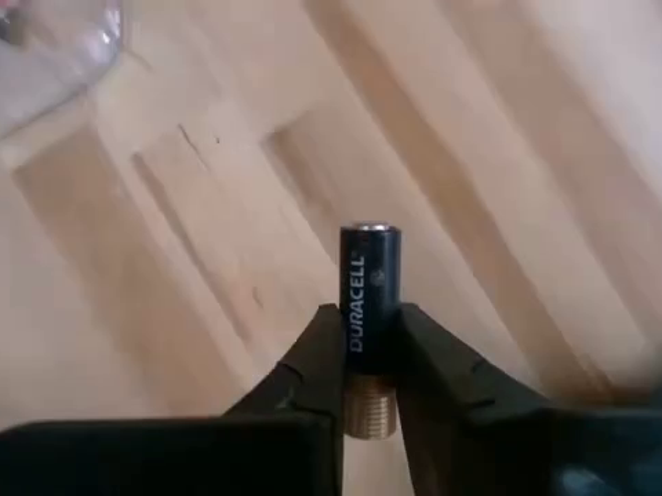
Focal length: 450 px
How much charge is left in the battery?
The photo can't tell me how much charge is left.
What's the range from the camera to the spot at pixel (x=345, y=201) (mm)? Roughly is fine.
167
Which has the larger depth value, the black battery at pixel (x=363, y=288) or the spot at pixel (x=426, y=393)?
black battery at pixel (x=363, y=288)
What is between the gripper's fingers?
A battery
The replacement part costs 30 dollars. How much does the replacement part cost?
30 dollars
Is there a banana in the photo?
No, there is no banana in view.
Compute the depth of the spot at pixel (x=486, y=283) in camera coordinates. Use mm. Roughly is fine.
169
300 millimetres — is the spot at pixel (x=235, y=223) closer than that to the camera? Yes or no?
yes
